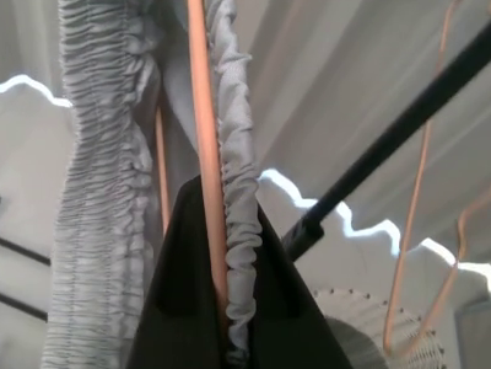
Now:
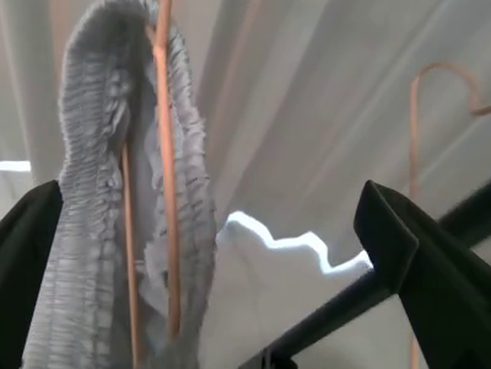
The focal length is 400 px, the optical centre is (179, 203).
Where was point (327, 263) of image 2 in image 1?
[349, 227]
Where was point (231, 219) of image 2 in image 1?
[265, 175]
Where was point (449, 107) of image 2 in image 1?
[485, 76]
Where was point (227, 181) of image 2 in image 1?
[267, 133]
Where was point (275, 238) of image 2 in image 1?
[303, 196]
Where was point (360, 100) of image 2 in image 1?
[401, 62]
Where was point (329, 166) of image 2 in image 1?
[364, 127]
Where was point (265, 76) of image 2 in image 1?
[316, 32]
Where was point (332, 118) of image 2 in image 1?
[372, 78]
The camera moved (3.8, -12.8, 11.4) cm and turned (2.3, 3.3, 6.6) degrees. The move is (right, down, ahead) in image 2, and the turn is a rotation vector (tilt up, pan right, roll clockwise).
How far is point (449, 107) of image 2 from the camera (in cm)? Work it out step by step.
Match in image 1: (485, 76)
Lens distortion: too large to triangulate
Depth by eye: about 83.3 cm
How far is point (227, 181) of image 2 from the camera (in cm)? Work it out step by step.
Match in image 1: (267, 133)
Lens distortion: small
Corrected for the turn = (267, 133) rotated by (-2.3, -3.3, -6.6) degrees = (235, 142)
Shift in y = 142 - 181 = -39 px
Pixels from centre = 142 - 203 = -61 px
Depth = (focal length * move down - pixels from centre * move ahead) / shift = (400 * (-12.8) - (-61) * 11.4) / (-39) = (-5120 - (-695.4)) / (-39) = -4424.6 / (-39) = 113.5 cm
